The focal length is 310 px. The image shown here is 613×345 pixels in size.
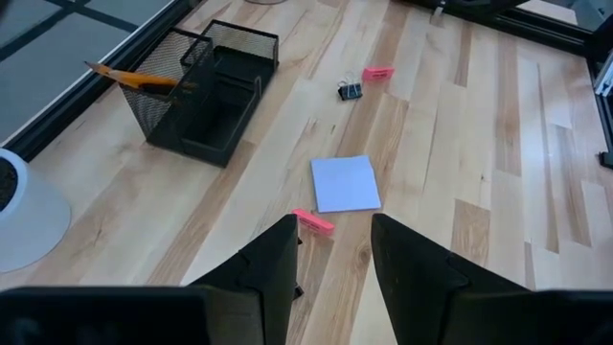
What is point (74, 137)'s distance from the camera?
0.372 metres

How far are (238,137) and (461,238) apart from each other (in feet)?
0.978

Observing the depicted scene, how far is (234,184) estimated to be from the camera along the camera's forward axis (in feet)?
1.210

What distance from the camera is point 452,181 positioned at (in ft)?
1.360

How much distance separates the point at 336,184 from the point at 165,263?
0.208 meters

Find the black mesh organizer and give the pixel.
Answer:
[207,91]

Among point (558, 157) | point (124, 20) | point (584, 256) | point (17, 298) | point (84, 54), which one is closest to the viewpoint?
point (17, 298)

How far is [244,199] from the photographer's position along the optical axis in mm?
361

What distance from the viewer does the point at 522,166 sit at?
44.7 cm

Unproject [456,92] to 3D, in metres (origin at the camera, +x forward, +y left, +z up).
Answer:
(0.512, -0.246, 0.138)

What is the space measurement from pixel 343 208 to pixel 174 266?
0.633ft

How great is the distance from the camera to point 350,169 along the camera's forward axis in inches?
15.67

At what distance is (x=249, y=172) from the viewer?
15.01 inches

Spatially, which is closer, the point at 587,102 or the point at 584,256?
the point at 584,256

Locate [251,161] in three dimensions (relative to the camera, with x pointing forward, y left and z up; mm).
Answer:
(389, 71, 18)

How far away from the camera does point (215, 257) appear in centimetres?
32.2

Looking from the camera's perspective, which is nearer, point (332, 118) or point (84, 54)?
point (332, 118)

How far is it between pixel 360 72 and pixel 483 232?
0.983ft
